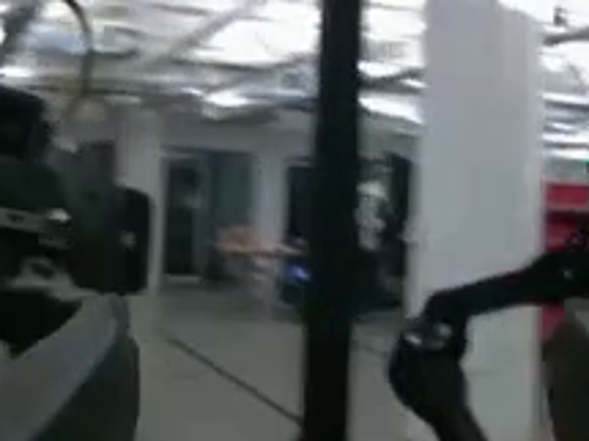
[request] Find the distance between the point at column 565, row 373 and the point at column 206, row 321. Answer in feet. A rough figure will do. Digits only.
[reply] 19
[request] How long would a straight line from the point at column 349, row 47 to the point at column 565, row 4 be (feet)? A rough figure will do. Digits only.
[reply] 15
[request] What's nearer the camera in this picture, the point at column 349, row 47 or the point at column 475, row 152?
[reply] point at column 349, row 47
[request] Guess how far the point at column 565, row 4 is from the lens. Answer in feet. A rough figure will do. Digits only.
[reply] 16
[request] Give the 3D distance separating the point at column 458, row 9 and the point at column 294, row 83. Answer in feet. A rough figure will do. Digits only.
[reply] 5
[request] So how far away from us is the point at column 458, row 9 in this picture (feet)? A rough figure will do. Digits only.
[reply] 13
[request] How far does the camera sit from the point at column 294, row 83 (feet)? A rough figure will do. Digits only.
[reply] 17
